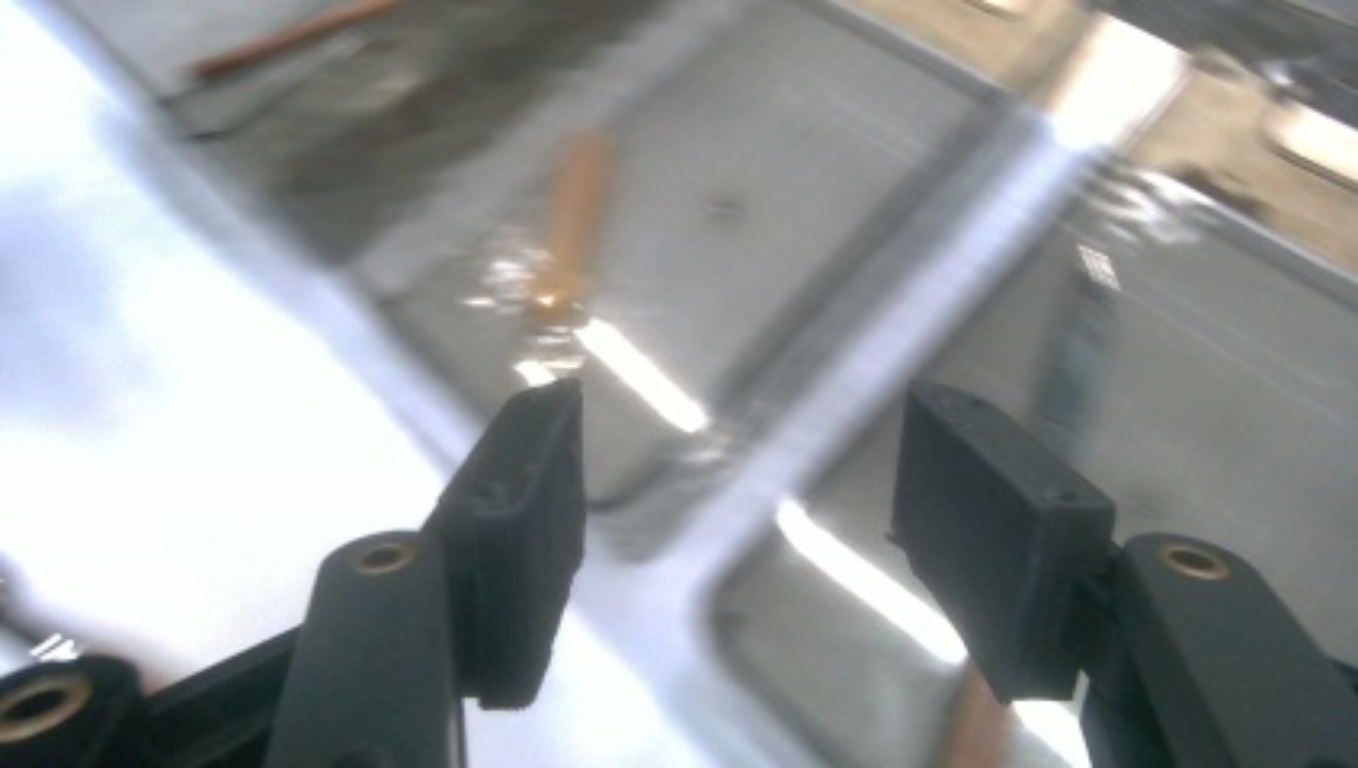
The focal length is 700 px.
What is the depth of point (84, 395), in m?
0.274
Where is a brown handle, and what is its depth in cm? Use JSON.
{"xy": [978, 728], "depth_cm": 20.2}
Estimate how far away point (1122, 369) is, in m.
0.243
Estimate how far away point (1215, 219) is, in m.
0.266
